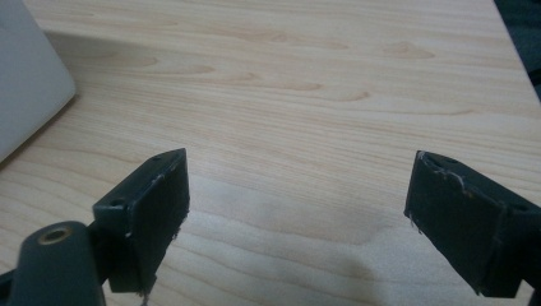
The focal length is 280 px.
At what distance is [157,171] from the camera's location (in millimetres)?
81

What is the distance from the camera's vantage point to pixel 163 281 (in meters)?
0.117

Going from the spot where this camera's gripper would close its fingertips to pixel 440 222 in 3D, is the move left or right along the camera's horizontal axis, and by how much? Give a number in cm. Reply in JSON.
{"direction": "right", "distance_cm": 4.1}

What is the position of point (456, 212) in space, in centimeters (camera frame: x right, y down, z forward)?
(5.1, 1.6, 7.5)

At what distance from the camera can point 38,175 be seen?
0.506ft

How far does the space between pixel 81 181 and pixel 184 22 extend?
0.184 m

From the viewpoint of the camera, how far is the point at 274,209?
0.137 metres

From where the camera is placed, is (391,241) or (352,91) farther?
(352,91)

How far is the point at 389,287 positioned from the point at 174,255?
0.306 ft

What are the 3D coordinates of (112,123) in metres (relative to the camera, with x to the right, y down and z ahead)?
(-0.102, -0.020, 0.179)

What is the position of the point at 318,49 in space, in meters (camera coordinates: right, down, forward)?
(0.041, -0.087, 0.229)

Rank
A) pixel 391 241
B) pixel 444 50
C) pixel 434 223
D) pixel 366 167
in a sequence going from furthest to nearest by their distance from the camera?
pixel 444 50, pixel 366 167, pixel 391 241, pixel 434 223

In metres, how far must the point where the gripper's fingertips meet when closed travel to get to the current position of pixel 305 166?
0.042

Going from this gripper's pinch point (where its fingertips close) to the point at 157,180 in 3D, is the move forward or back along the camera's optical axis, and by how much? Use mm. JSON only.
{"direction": "back", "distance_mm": 36}

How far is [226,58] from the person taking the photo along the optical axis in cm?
22.4

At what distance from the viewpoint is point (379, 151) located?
15.9 cm

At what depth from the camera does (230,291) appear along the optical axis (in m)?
0.114

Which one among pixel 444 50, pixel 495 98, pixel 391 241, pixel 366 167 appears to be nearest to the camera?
pixel 391 241

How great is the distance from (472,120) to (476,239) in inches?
5.30

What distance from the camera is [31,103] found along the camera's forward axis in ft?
0.532

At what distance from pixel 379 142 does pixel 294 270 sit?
0.296 ft

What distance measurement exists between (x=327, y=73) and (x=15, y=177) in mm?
206

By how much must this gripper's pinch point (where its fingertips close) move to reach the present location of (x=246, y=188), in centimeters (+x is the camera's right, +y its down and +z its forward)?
(-2.1, 1.0, 3.3)

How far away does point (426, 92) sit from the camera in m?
0.191

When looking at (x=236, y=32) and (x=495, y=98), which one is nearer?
(x=495, y=98)

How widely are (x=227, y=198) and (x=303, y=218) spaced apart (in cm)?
3.9

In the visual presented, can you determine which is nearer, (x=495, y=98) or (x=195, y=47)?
(x=495, y=98)
